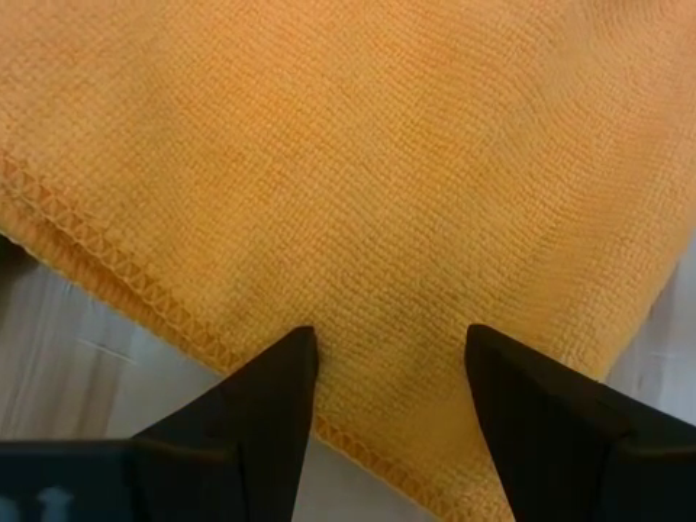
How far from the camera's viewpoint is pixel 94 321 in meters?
0.10

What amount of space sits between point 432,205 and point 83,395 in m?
0.09

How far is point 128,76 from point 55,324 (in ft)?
0.19

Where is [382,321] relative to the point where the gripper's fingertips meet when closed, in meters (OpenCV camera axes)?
(-0.001, -0.006, -0.001)

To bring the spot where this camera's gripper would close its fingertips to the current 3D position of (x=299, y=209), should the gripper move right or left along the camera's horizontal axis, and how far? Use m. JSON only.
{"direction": "left", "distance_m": 0.020}

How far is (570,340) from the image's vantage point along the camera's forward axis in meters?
0.11

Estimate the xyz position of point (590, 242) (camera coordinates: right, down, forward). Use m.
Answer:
(0.060, -0.004, 0.117)

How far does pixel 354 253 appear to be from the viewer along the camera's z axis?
0.11 metres

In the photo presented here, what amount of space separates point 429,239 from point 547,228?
1.24 inches

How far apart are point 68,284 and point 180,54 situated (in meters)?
0.06

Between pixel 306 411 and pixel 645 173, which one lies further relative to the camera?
pixel 645 173

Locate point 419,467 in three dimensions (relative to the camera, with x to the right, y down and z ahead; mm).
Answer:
(16, 46, 104)

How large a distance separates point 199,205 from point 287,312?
0.104ft

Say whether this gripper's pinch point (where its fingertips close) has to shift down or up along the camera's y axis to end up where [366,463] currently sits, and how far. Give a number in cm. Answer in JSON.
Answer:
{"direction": "down", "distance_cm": 2.5}

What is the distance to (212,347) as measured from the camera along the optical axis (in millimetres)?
102

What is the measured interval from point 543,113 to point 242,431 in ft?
0.36

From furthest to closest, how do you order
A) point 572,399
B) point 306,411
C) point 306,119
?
point 306,119, point 306,411, point 572,399

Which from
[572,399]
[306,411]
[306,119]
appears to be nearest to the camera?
[572,399]

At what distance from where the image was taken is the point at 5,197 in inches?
3.76

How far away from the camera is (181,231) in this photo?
104mm

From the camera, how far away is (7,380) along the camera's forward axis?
99mm

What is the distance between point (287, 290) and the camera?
107mm

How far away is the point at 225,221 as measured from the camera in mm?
107

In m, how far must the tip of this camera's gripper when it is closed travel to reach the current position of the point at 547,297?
0.04

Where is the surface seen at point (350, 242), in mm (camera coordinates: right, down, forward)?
(0, -4, 109)

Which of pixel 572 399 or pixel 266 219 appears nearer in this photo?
pixel 572 399
